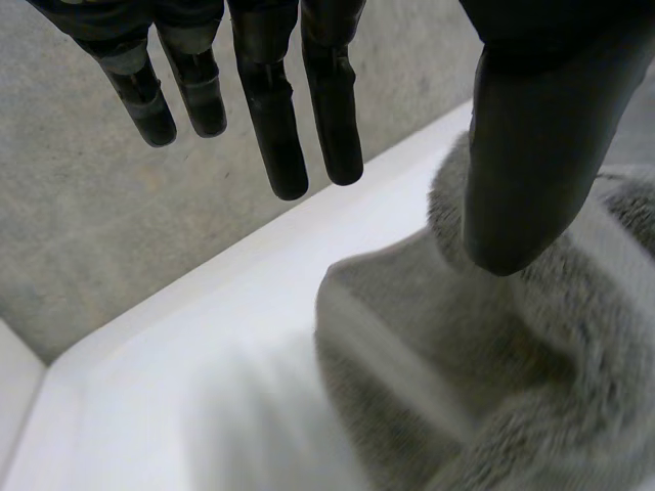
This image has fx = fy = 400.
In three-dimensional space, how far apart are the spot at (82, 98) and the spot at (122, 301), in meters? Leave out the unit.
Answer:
0.286
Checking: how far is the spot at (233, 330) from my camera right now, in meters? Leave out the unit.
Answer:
0.387
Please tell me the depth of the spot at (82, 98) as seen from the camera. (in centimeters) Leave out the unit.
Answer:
53.0
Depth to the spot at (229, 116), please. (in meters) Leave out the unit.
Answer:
0.619
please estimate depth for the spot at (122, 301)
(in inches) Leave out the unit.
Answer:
23.3
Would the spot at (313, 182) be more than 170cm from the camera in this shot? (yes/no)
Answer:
no
